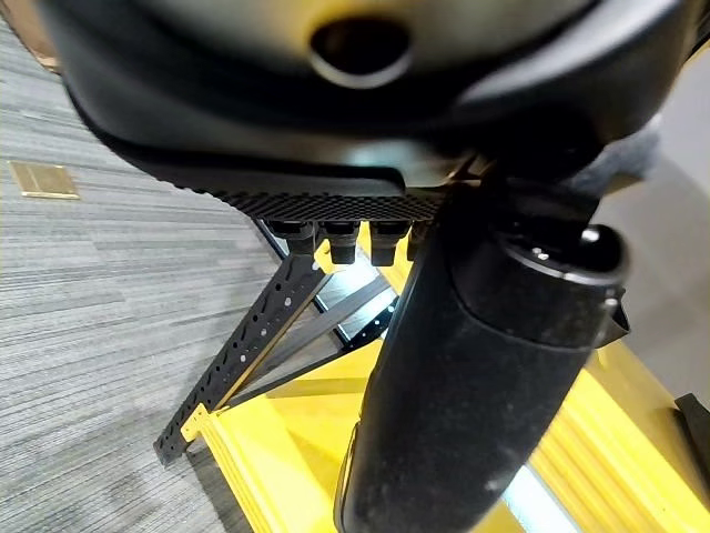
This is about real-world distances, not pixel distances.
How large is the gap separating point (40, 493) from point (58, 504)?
1.04 inches

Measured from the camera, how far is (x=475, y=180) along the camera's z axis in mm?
67

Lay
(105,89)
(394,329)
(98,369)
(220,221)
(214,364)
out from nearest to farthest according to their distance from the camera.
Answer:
(105,89), (394,329), (214,364), (98,369), (220,221)

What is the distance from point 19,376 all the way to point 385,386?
2.191ft

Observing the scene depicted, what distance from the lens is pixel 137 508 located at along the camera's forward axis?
18.88 inches

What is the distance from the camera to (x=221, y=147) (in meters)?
0.052

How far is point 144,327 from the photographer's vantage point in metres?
0.660

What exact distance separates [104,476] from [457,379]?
62.5cm

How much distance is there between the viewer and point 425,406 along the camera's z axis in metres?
0.079

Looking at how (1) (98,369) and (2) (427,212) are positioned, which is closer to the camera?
(2) (427,212)

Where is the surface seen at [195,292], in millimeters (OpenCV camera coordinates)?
(-405, 22, 786)

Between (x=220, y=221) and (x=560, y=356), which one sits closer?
(x=560, y=356)

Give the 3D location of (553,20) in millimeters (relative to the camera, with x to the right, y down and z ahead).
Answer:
(22, -31, 38)

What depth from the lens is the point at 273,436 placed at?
47.8 centimetres

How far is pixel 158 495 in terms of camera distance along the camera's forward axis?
0.505 m

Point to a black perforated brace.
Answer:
(243,344)

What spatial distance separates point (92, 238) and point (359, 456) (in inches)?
33.69

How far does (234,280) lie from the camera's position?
0.884m
